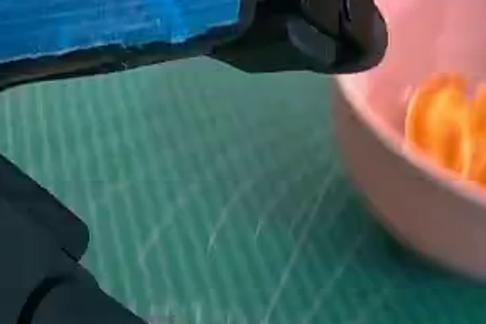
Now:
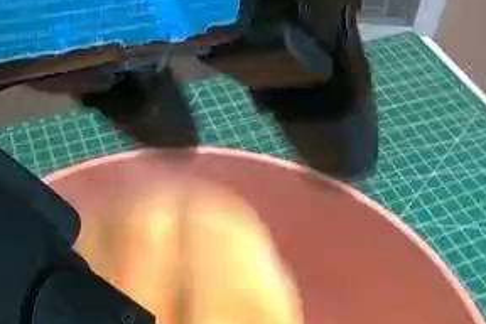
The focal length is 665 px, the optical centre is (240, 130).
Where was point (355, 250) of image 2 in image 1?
out of view
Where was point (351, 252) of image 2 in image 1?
out of view
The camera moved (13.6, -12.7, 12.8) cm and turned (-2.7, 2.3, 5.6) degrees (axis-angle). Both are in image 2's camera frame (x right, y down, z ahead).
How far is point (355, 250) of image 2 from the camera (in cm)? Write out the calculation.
Match in image 1: out of view, so can't triangulate
Depth by eye ≈ 26.4 cm
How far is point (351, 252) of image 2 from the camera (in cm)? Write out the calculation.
Match in image 1: out of view, so can't triangulate
Depth by eye ≈ 26.5 cm
